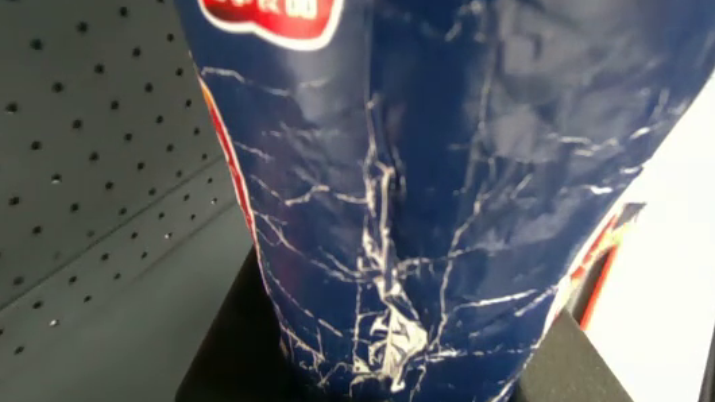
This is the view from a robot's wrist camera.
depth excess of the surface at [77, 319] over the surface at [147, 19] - 5.1cm
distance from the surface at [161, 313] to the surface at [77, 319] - 5.8cm
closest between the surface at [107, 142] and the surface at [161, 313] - the surface at [107, 142]
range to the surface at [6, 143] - 22.3cm
